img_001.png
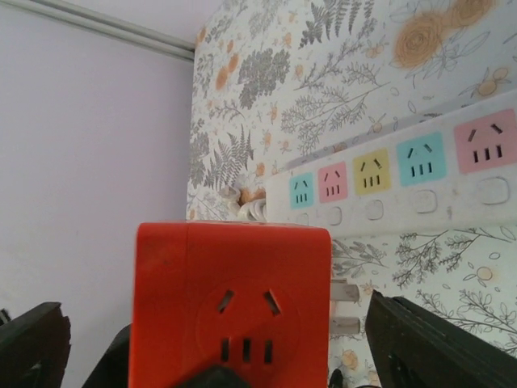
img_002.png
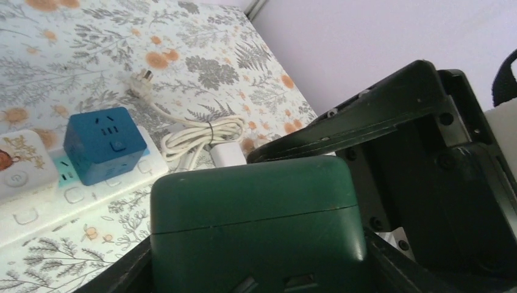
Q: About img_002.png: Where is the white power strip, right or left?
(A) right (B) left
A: (B) left
